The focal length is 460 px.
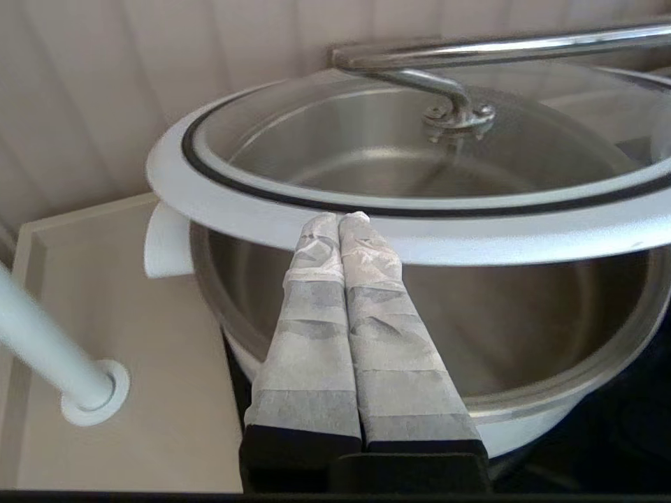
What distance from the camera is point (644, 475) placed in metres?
0.323

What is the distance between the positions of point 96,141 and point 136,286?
16.7 centimetres

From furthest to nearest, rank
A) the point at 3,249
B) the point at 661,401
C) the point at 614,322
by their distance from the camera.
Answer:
1. the point at 3,249
2. the point at 661,401
3. the point at 614,322

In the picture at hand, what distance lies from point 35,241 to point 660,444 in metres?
0.586

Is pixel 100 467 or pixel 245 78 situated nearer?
pixel 100 467

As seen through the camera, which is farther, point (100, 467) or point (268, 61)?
point (268, 61)

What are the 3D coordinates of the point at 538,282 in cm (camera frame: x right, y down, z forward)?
(16.0, 2.5, 36.7)

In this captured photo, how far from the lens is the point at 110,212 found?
1.540 ft

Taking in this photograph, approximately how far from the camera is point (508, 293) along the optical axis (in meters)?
0.370

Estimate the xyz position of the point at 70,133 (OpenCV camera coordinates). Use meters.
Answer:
(-0.273, -0.122, 0.442)

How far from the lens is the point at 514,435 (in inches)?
10.16

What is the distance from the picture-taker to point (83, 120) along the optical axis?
1.442 feet

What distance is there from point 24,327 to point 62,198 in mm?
276

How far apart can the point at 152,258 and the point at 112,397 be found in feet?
0.396

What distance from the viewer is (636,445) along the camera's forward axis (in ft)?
1.105

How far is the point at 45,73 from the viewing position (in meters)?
0.401

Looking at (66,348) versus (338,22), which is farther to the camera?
(338,22)

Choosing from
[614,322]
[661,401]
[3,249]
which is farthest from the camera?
[3,249]

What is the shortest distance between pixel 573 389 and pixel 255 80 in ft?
1.336

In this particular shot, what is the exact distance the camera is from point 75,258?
0.448 m

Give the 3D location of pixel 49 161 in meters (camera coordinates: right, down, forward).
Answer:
(-0.302, -0.096, 0.451)

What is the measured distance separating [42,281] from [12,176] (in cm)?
11.7

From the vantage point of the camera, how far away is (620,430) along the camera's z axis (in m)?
0.344
